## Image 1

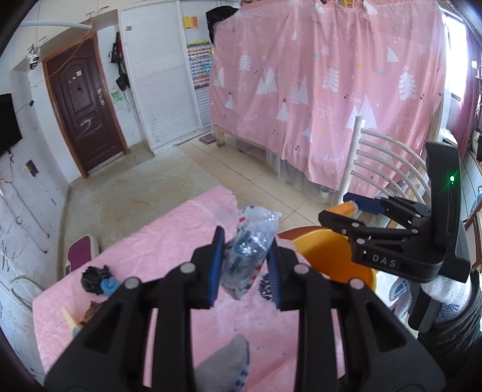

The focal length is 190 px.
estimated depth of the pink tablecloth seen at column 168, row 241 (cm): 28.6
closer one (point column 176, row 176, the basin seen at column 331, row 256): basin seen at column 331, row 256
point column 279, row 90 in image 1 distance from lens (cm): 119.8
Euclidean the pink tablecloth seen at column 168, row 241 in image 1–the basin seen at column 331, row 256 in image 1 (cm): 39.9
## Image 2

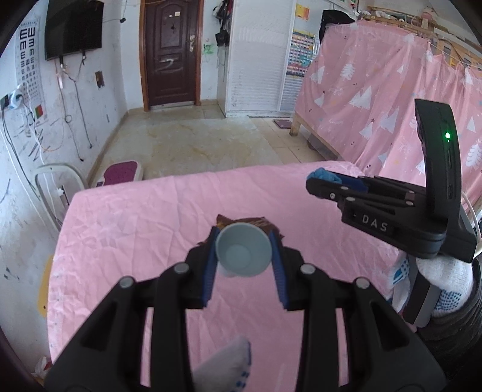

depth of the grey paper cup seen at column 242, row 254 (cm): 10.2
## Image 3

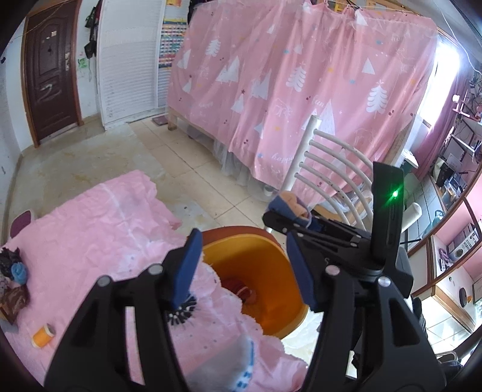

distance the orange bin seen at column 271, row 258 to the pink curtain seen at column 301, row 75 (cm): 104.1
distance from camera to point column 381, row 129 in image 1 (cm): 81.4
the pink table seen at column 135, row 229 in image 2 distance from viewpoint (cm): 21.0
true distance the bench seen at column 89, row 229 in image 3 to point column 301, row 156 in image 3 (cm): 50.7
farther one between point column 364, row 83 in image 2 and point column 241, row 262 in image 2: point column 364, row 83 in image 2
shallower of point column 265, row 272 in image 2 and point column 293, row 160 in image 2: point column 265, row 272 in image 2
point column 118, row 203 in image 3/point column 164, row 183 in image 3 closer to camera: point column 118, row 203 in image 3
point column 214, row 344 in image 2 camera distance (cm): 12.9
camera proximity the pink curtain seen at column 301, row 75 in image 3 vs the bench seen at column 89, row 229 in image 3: bench
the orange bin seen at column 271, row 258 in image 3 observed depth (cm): 38.7
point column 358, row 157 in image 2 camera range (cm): 122.3
